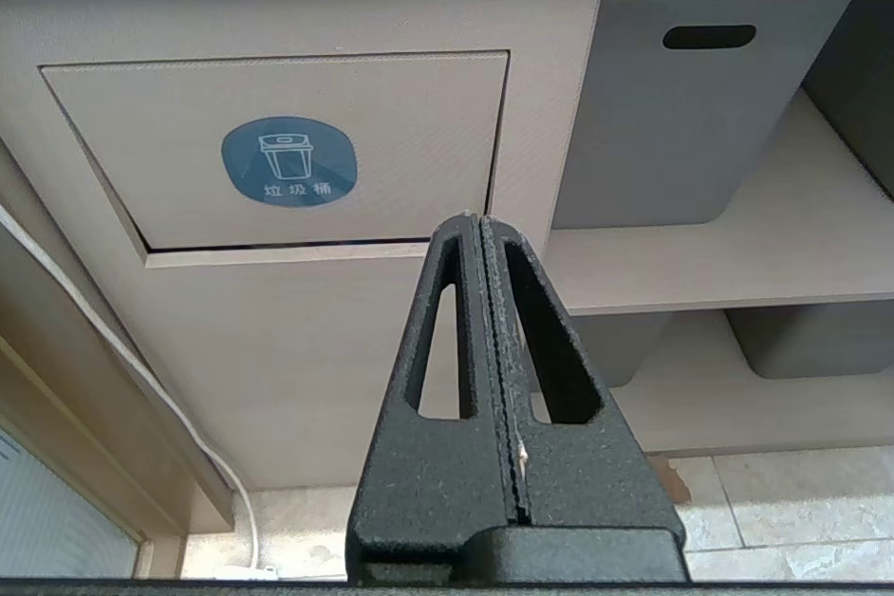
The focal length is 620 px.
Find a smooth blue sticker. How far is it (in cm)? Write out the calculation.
Location: (286, 153)
Edges: (223, 162), (356, 162)
Size in pixels = 356 - 223 = 133 px
Physical size ≈ 9.9 cm
Distance = focal length · physical size / size in pixels = 620 · 9.9 / 133 = 46.2 cm
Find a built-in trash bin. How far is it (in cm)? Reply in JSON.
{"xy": [708, 39], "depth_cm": 54.5}
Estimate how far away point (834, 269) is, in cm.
70.6
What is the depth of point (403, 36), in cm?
38.9
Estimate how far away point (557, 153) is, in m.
0.47
